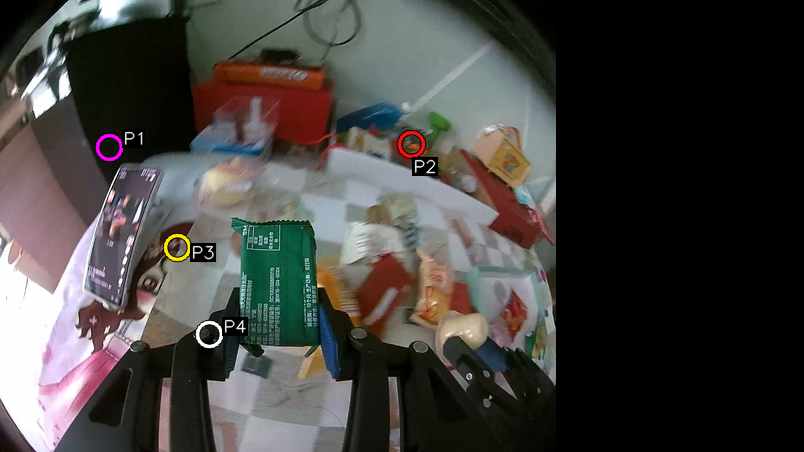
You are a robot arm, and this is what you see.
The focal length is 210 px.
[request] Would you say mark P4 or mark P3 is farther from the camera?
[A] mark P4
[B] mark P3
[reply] B
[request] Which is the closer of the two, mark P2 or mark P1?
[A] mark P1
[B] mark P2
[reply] A
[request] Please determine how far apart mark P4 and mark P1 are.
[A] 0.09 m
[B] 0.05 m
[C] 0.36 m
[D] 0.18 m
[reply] C
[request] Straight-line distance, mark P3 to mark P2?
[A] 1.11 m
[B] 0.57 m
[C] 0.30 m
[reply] B
